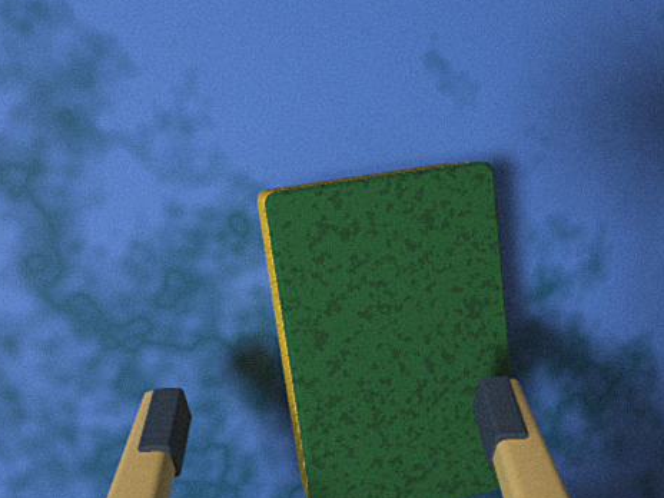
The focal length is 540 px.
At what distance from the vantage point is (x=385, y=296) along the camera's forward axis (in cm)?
14.3

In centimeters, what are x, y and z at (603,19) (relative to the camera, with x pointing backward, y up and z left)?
(-17.7, 7.4, -8.7)

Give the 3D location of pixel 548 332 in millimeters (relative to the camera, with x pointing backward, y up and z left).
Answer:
(-188, -29, -74)

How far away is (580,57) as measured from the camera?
0.580ft

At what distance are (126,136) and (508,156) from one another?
116 mm

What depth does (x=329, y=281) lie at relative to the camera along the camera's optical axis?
0.139m

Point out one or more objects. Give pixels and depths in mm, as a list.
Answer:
- sponge [388, 329]: 144 mm

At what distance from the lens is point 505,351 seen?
15.3 centimetres

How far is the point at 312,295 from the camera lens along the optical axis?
0.138 m

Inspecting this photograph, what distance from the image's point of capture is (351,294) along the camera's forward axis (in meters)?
0.141

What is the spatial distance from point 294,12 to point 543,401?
15.1 cm

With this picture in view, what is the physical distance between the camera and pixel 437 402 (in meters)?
0.150

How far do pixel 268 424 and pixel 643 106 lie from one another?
0.162m

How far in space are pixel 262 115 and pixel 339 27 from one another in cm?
3.4

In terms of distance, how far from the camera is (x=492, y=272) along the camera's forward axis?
14.9 cm
